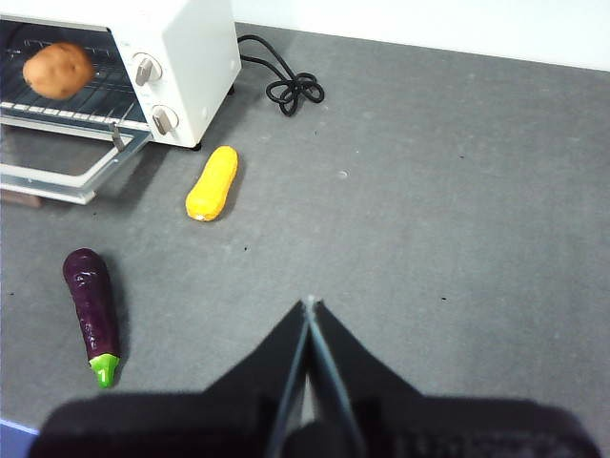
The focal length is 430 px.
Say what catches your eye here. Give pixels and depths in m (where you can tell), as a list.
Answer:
- black cord [291,91]
- orange-brown potato [58,70]: 0.547 m
- cream-white oven [195,49]: 0.557 m
- small yellow fruit [213,180]: 0.564 m
- purple eggplant [91,301]: 0.463 m

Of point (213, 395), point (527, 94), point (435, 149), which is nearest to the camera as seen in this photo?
point (213, 395)

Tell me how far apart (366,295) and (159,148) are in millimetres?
385

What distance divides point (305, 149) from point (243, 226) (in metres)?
0.165

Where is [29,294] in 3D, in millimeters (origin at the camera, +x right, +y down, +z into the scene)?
(-332, 78, 506)

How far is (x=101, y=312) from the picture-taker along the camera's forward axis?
0.461 meters

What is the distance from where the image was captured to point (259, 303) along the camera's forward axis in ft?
1.630

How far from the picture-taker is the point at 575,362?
0.453 m

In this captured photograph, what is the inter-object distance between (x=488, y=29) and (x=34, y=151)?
0.764 meters

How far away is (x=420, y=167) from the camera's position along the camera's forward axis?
62.2 cm

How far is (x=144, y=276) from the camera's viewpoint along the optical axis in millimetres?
520

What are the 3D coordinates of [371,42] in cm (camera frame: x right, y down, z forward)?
(11.1, -35.1, 81.7)

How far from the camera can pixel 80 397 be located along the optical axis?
0.435 m

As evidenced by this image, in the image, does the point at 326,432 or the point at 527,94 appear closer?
the point at 326,432

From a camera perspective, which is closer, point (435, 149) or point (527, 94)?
point (435, 149)

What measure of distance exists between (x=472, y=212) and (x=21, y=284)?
568mm

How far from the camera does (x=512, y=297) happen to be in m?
0.498

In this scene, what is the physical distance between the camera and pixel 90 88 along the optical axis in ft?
2.159
